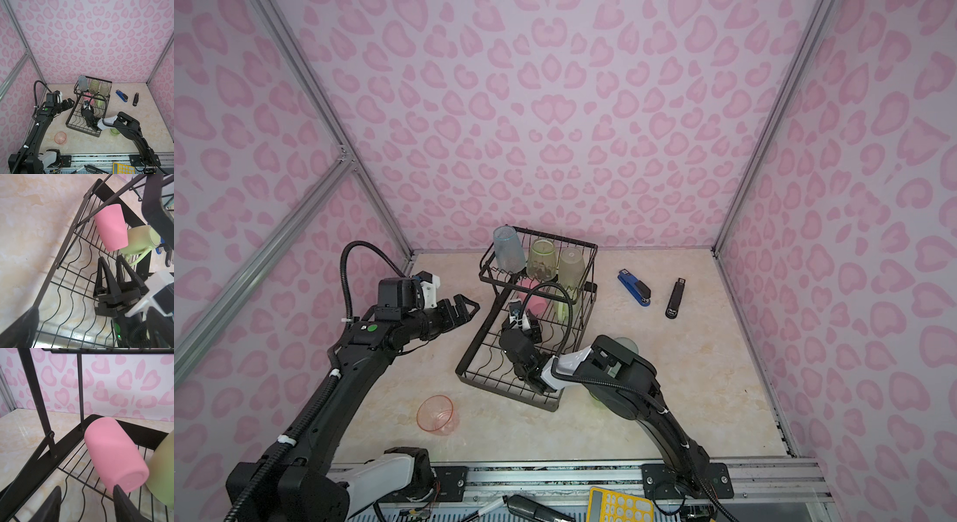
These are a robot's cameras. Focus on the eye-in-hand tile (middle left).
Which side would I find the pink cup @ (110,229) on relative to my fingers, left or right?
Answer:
right
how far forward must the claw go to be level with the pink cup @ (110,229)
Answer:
19.7 centimetres
